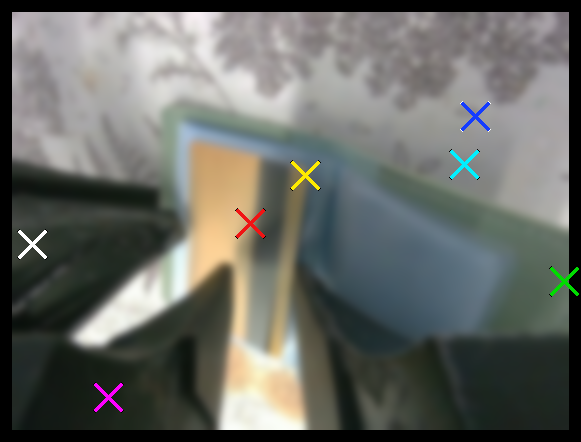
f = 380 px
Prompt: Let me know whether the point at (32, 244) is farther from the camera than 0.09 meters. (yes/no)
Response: yes

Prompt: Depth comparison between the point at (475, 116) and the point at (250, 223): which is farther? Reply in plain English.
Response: The point at (250, 223) lies farther out.

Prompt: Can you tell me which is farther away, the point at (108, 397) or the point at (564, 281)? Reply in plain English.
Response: The point at (564, 281), I'd say.

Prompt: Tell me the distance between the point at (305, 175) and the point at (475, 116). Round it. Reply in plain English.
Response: It comes to 0.06 meters.

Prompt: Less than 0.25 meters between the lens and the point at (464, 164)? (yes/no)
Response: yes

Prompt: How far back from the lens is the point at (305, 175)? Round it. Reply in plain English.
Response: Approximately 0.14 meters.

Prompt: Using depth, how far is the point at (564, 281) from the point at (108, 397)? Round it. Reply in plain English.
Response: That's roughly 0.13 meters.

